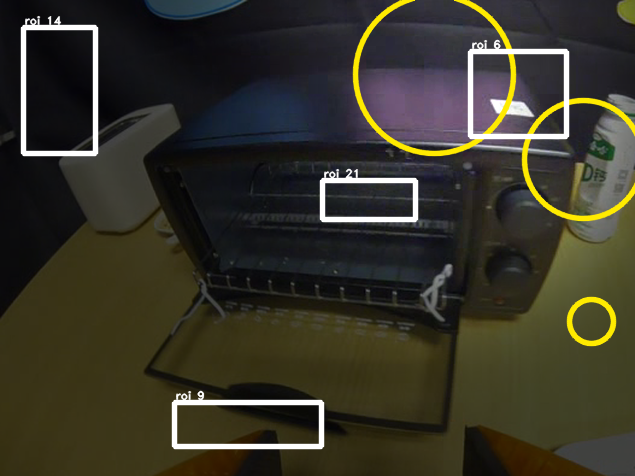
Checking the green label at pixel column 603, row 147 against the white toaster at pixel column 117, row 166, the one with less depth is the green label.
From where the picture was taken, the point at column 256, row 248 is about 42.5 centimeters away.
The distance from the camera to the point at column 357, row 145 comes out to 25.2 centimeters.
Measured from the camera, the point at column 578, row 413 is 23.2 centimeters away.
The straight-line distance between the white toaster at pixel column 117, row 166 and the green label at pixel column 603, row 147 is 62.7 centimeters.
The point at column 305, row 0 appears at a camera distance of 56.8 centimeters.
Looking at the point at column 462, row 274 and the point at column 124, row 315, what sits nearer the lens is the point at column 462, row 274.
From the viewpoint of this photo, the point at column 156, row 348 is 39.1 centimeters away.
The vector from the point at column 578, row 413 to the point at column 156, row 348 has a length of 41.7 centimeters.
